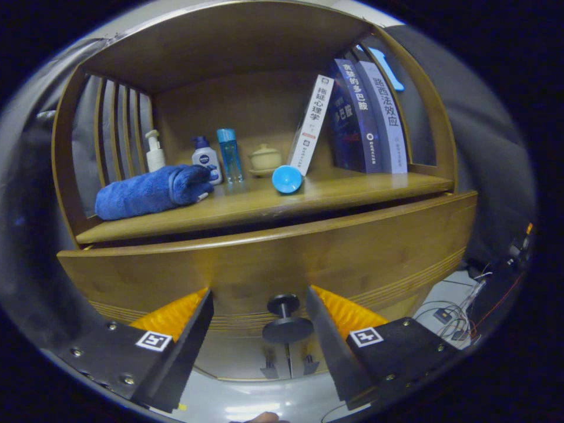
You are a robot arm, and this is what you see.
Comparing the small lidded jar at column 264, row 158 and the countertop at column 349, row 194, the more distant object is the small lidded jar.
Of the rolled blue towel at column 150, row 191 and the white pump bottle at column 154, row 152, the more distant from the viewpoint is the white pump bottle.
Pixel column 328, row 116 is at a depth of 405 mm.
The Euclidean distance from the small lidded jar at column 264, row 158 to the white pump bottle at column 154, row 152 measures 251 mm.
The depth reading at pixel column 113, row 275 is 124 mm.
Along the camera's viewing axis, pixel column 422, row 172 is 247 mm out.
